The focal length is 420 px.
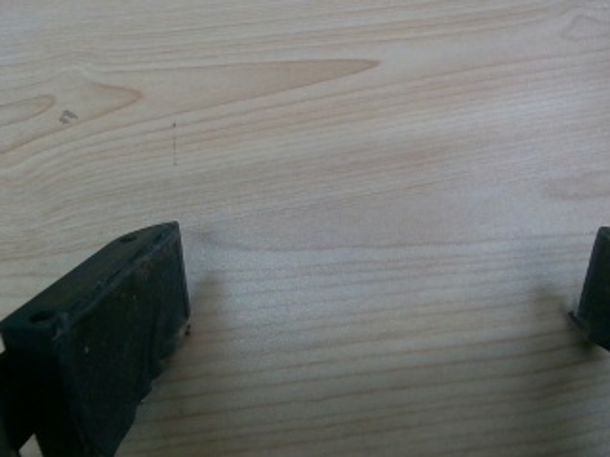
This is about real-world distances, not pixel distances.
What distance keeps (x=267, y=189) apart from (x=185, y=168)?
0.082 ft

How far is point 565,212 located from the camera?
0.109m

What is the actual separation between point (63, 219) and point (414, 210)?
0.097 meters

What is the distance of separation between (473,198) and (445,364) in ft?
0.152

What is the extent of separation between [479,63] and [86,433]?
0.459 feet

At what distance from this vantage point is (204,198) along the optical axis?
0.390 feet

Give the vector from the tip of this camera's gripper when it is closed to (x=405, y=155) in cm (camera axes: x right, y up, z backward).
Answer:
(0.9, 2.9, -0.7)

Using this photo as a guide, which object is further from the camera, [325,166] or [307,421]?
[325,166]

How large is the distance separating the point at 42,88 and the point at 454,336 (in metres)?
0.145

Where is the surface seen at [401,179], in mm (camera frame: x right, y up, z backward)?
(28, 14, -116)

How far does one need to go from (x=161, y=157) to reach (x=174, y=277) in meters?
0.052

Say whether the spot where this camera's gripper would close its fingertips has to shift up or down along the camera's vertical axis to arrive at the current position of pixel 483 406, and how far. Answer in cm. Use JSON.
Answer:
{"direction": "down", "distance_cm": 3.5}

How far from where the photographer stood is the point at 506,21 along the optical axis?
137mm

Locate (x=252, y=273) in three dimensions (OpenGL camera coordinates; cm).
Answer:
(-1.3, -1.2, -11.1)

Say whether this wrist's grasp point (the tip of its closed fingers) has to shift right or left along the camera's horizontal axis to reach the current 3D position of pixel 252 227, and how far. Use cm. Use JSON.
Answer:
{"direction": "left", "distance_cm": 3.5}

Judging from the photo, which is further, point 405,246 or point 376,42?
point 376,42

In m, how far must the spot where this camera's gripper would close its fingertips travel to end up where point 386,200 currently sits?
0.016

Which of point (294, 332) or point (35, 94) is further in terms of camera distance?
point (35, 94)

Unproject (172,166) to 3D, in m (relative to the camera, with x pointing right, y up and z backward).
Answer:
(-0.038, 0.018, -0.124)

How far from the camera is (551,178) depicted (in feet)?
0.372

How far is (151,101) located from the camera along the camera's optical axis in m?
0.134

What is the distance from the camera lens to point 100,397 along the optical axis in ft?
0.216

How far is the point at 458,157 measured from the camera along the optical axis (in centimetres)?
11.8

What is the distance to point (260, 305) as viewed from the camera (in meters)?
0.107

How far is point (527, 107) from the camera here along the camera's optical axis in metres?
0.123
